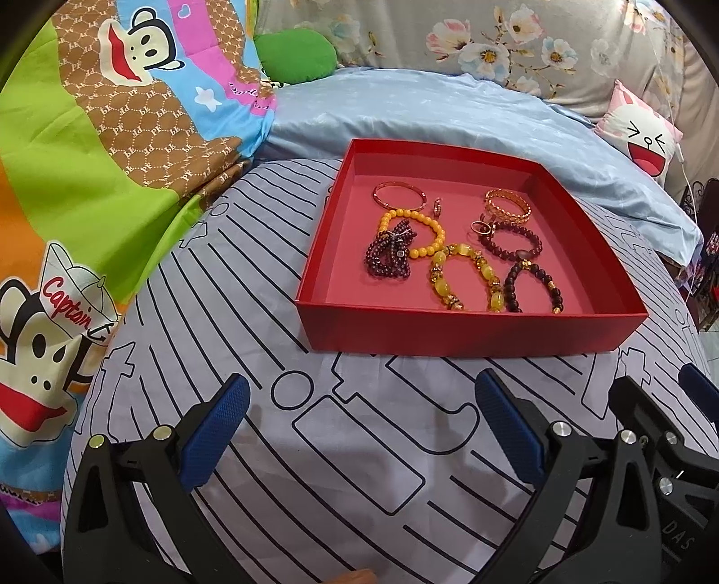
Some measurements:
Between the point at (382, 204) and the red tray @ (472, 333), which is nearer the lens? the red tray @ (472, 333)
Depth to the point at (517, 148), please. 36 centimetres
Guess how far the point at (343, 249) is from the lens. 23 centimetres
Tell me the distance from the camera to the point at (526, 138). 38 centimetres
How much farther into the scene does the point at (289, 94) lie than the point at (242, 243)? 33 centimetres
